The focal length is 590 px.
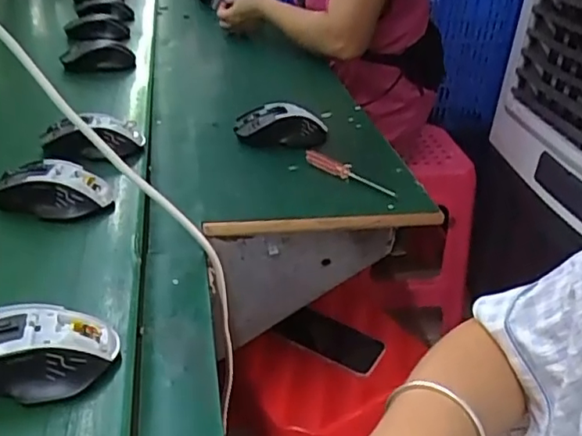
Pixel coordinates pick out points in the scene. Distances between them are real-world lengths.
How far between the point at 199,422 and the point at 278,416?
41.4cm

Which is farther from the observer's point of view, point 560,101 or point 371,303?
point 371,303

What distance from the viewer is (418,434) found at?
0.942ft

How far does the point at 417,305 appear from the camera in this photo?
1568 millimetres

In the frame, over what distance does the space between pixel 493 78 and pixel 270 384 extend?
1335 millimetres

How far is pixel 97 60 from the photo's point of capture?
3.130 feet

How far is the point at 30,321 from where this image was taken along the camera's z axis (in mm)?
397

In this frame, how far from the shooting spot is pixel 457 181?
4.597 feet

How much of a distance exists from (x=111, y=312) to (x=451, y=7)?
1.305 metres

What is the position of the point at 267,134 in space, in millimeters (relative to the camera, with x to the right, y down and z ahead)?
(-29, -103, 723)

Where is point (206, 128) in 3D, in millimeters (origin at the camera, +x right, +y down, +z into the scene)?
(-111, -117, 768)

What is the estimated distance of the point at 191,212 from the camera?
586mm

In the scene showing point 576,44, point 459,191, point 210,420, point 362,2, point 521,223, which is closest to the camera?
point 210,420

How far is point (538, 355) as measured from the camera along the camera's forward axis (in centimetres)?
35.7

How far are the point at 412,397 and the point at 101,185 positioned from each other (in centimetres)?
40.7

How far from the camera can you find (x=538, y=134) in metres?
1.210

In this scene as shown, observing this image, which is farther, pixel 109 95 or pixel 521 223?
pixel 521 223

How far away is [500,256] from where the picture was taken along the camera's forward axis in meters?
1.644

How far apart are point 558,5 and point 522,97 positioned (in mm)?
192

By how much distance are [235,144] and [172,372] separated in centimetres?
37.8

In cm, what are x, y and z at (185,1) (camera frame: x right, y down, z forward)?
(-21.7, -44.4, 120.2)

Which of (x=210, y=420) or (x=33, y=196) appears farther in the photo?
(x=33, y=196)

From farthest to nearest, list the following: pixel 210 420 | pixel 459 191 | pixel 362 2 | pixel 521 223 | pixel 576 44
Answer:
pixel 521 223
pixel 459 191
pixel 576 44
pixel 362 2
pixel 210 420
